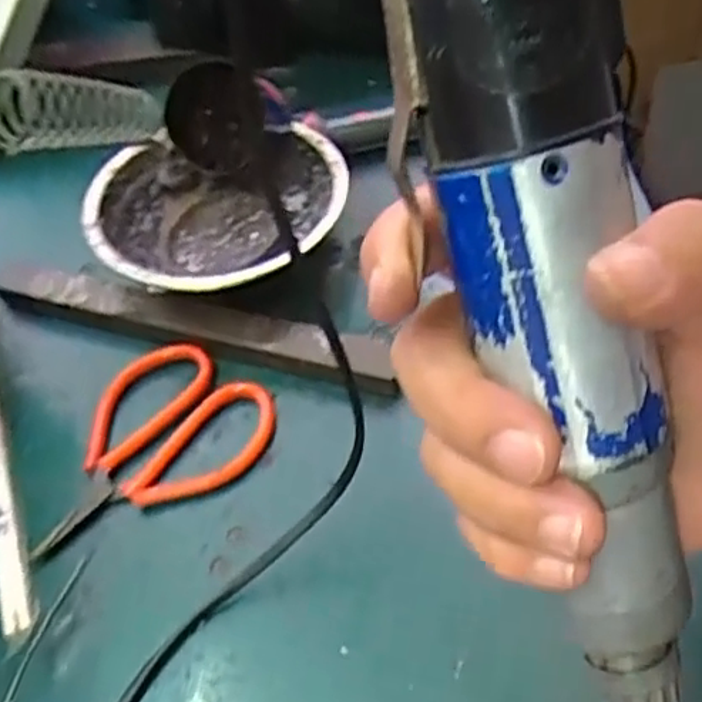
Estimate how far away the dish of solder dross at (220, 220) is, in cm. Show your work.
Edge pixels: (81, 229), (348, 192)
Physical size ≈ 13.5 cm
Size in pixels = √((348 - 81)² + (229 - 192)²) = 270 px
Focal length ≈ 810 px
Depth = focal length · physical size / size in pixels = 810 · 13.5 / 270 = 40.5 cm
